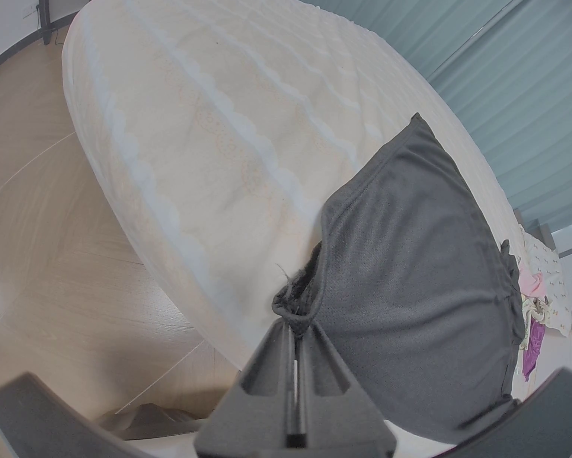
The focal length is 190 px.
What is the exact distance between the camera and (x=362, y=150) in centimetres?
17.7

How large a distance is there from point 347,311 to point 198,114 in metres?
0.168

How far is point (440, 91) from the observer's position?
3.065ft

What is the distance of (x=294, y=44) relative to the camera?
21.8 centimetres

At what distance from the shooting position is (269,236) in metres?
0.112

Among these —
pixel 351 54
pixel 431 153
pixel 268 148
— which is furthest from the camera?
pixel 351 54

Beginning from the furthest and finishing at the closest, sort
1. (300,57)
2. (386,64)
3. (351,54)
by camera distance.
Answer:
(386,64) → (351,54) → (300,57)

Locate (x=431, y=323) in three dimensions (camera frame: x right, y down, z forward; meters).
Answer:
(0.132, 0.088, 0.140)

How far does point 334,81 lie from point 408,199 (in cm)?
18.2

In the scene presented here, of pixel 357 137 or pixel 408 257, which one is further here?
pixel 357 137

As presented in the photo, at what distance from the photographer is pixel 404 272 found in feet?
0.466

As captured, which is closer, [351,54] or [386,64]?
[351,54]

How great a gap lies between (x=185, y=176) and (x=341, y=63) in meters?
0.325

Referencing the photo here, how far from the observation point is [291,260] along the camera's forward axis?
11.3cm

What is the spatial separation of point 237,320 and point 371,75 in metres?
0.444

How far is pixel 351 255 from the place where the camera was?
5.02 inches

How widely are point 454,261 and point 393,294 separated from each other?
0.127 metres

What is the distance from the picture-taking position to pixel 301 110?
161 mm

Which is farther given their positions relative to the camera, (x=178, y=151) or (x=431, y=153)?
(x=431, y=153)

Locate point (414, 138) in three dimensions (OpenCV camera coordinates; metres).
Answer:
(0.192, -0.134, 0.237)

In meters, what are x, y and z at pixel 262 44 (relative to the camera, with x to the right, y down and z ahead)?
(-0.032, -0.231, 0.183)

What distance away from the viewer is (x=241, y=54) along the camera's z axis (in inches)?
6.23

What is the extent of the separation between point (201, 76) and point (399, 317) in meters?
0.252
